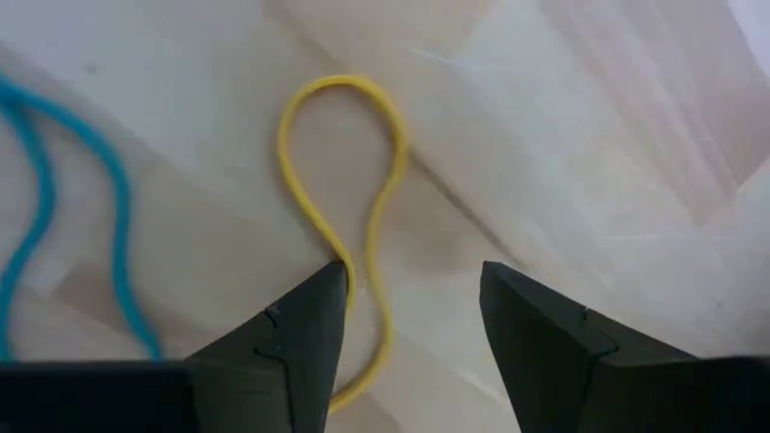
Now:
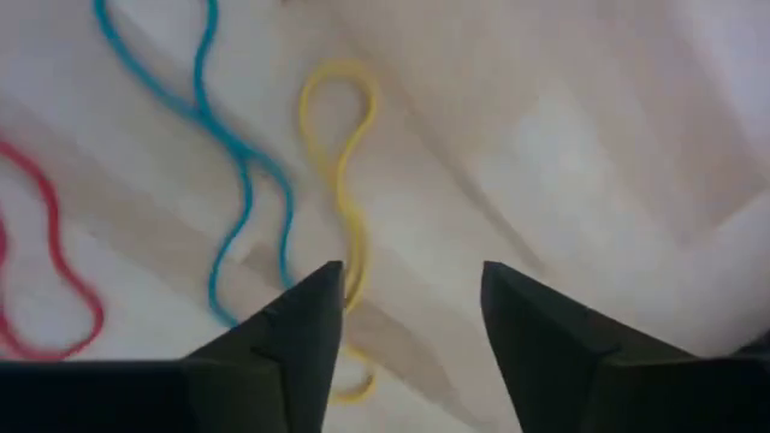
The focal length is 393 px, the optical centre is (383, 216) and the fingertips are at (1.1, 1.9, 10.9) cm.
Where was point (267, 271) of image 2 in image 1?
[100, 306]
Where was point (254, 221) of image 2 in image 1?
[67, 229]
